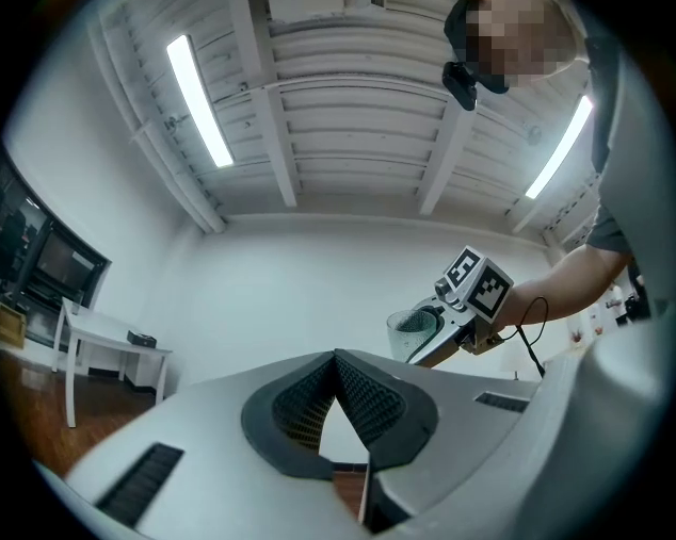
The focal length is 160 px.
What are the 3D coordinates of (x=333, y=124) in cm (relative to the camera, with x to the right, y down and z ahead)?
(-3.7, -119.2, 103.2)

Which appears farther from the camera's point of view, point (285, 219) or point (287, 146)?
point (285, 219)

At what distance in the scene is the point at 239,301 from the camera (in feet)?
4.39

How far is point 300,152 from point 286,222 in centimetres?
74.5

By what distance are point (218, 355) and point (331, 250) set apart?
4.562 ft

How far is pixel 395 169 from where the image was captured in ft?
4.38

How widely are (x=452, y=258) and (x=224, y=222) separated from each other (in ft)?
8.80

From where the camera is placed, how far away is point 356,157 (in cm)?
127.5

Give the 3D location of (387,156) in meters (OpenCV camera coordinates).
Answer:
(0.449, -1.026, 1.226)

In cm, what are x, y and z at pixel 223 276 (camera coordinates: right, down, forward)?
(-119.4, 7.3, 146.7)

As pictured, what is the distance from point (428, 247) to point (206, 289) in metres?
2.30

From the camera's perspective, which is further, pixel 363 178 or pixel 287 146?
pixel 363 178

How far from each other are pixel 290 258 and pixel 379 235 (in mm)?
898

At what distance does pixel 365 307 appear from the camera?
4.189 feet

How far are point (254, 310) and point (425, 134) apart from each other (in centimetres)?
211.4

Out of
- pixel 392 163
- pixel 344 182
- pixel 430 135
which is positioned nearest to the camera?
pixel 430 135

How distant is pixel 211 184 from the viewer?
5.091ft

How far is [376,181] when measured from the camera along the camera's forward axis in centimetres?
147.4

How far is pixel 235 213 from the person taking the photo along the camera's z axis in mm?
1705

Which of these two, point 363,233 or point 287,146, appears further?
point 363,233

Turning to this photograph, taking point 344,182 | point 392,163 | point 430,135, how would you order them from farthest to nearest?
point 344,182, point 392,163, point 430,135

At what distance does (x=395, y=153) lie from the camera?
3.933 feet

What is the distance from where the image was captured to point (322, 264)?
1.46m
